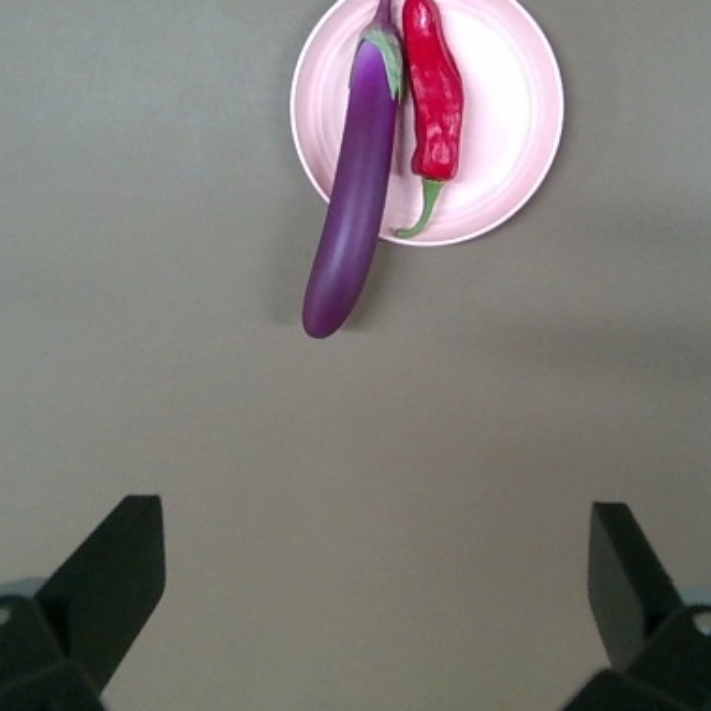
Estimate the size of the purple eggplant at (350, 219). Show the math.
Actual size: about 23.6 cm
Opposite edges: (327, 336), (392, 15)
Apparent size = sqrt((392 - 327)^2 + (336 - 15)^2) = 328 px
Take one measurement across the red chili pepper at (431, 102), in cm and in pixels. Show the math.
Actual size: about 15.4 cm
Opposite edges: (429, 220), (434, 5)
Apparent size = sqrt((434 - 429)^2 + (220 - 5)^2) = 215 px
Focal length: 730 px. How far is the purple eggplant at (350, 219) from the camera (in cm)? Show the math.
Distance = focal length * actual size / apparent size = 730 * 23.6 / 328 = 52.5 cm
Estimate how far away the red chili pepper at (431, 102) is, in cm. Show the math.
Distance = focal length * actual size / apparent size = 730 * 15.4 / 215 = 52.3 cm
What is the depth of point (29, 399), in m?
0.603
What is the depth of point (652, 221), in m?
0.559
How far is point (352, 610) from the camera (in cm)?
62.4
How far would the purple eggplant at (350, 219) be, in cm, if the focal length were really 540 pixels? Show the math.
Distance = focal length * actual size / apparent size = 540 * 23.6 / 328 = 38.9 cm
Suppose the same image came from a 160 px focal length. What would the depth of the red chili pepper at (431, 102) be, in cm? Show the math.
Distance = focal length * actual size / apparent size = 160 * 15.4 / 215 = 11.5 cm
